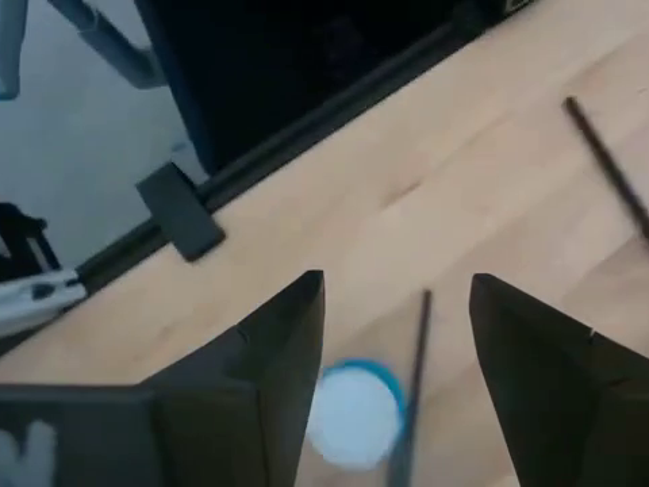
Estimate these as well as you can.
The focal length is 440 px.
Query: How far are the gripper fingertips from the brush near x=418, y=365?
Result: 11.9 cm.
